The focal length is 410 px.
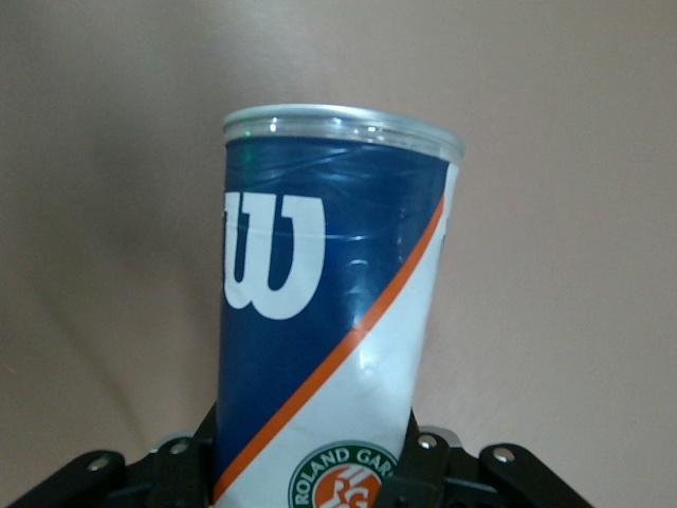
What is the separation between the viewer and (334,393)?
9.1 centimetres

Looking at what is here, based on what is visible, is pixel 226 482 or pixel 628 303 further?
pixel 628 303

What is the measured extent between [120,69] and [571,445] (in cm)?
34.1

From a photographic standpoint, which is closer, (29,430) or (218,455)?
(218,455)

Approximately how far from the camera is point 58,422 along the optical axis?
9.19 inches

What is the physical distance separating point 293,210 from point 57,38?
241 mm

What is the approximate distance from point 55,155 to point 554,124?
11.39 inches

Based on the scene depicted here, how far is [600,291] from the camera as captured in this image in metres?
0.238

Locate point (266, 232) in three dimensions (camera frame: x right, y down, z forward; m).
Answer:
(-0.016, -0.005, 0.089)

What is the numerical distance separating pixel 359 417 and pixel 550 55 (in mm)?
243

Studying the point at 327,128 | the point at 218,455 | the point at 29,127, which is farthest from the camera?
the point at 29,127

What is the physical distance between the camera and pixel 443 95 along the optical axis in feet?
0.776

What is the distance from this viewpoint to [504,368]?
23.7 cm

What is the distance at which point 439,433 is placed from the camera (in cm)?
16.3

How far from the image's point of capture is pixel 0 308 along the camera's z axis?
231 millimetres

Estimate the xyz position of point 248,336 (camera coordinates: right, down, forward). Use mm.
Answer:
(-21, 18, 94)

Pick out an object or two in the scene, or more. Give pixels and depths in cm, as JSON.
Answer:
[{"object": "can", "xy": [328, 328], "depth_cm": 8.8}]

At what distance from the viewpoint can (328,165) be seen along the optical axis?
3.29 inches
